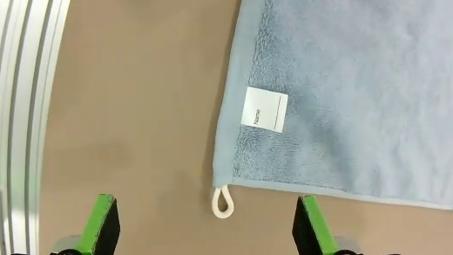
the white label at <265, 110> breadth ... 3.5 cm
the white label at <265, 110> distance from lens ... 25.1 cm
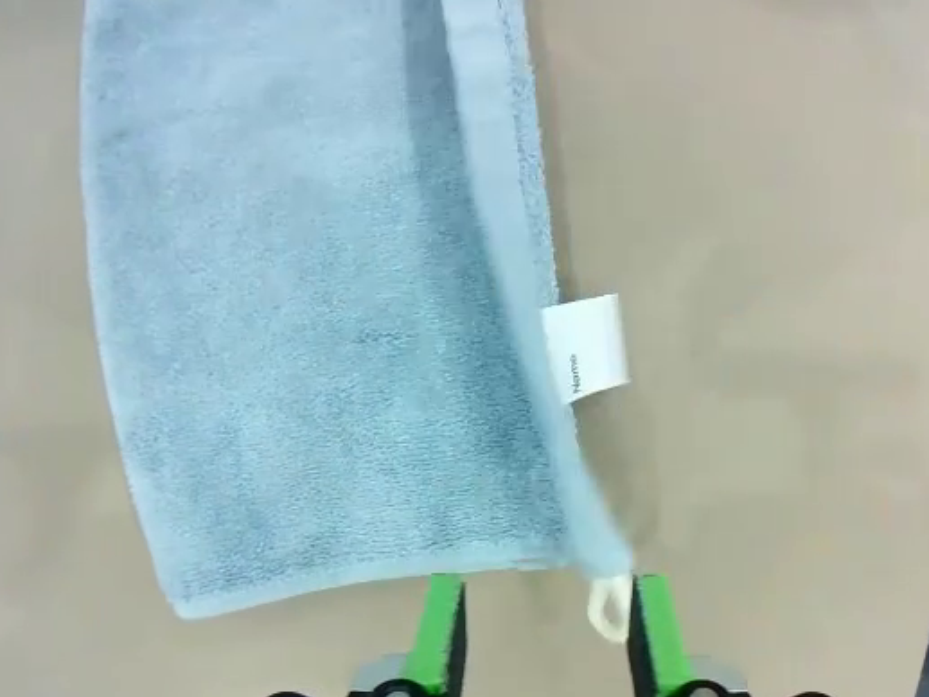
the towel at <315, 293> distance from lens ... 20.3 cm
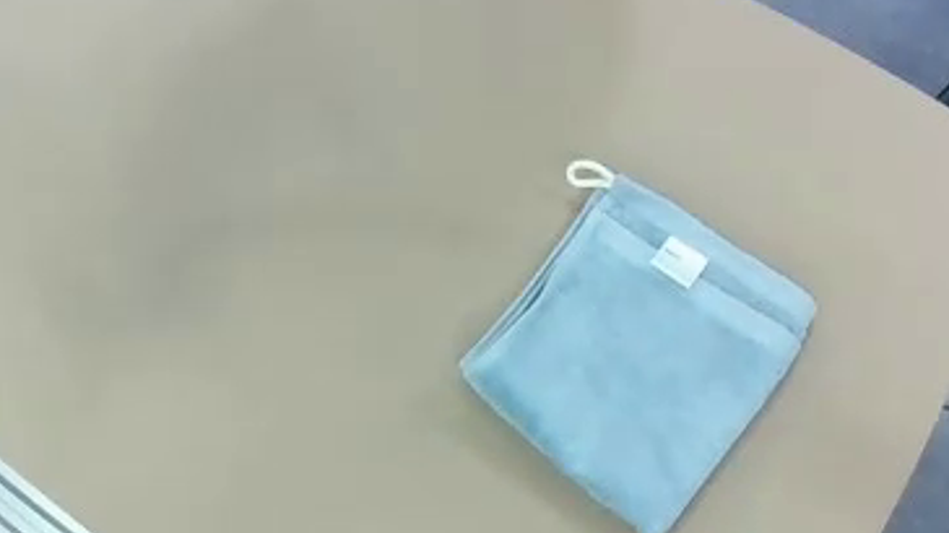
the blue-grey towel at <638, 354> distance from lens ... 58.7 cm
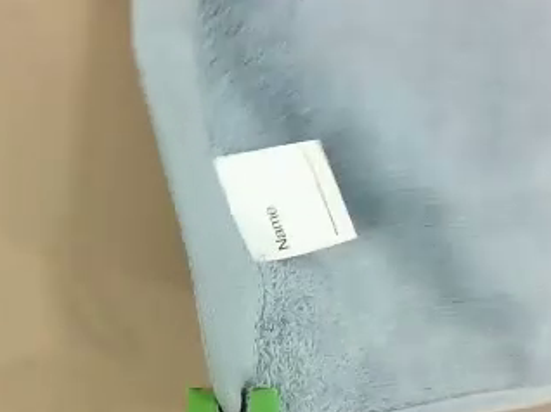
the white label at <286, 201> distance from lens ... 18.0 cm
